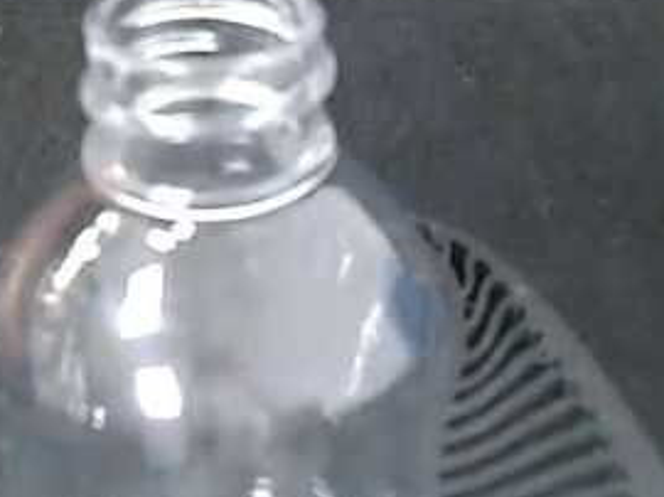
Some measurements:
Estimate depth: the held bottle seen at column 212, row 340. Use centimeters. 11.4 cm
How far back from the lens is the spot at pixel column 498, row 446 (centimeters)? 10.4 cm
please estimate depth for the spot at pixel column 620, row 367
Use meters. 0.203 m
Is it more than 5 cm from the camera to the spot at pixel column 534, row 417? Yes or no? Yes
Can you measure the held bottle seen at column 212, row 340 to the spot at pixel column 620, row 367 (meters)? 0.109 m
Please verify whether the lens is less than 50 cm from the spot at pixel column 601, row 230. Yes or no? Yes
